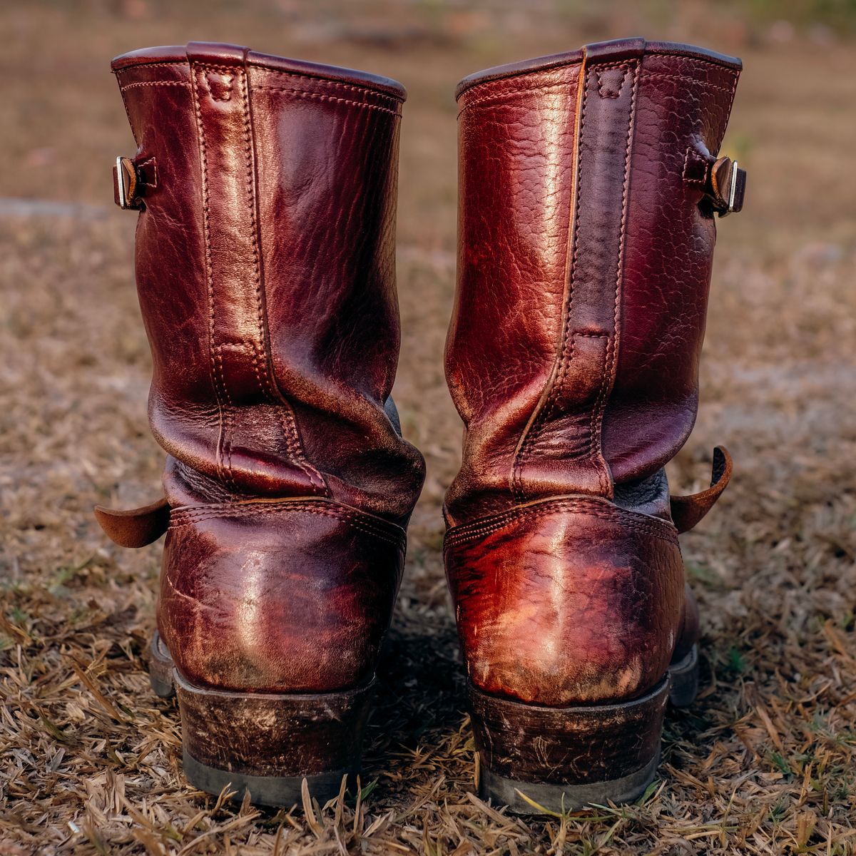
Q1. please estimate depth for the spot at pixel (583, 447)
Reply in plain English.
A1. The spot at pixel (583, 447) sits about 54.9 centimetres away.

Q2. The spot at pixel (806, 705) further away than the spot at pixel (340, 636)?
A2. Yes.

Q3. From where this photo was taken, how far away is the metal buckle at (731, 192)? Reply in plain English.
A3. It's 53.8 centimetres away.

